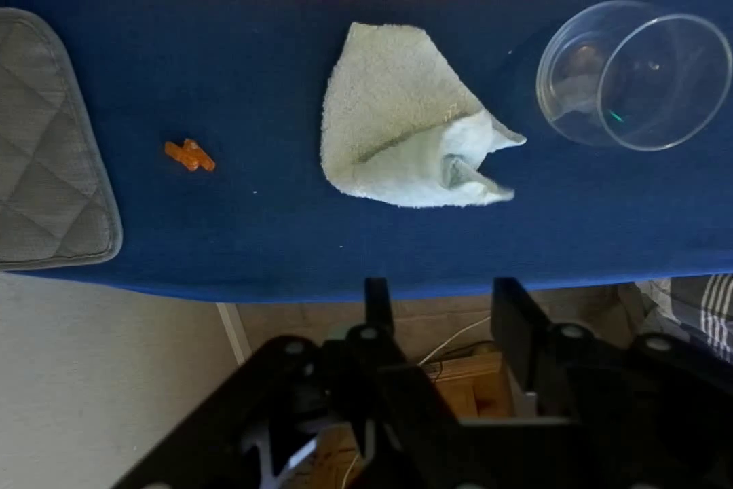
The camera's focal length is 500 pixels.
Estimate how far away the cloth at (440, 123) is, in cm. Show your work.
Physical span ≈ 15.7 cm
Edges: (324, 98), (524, 142)
Apparent span = √((524 - 324)² + (142 - 98)²) = 205 px
Depth = focal length × physical span / apparent span = 500 × 15.7 / 205 = 38.3 cm
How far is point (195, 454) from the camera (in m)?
0.086
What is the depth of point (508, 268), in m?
0.439
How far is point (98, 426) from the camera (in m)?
0.909
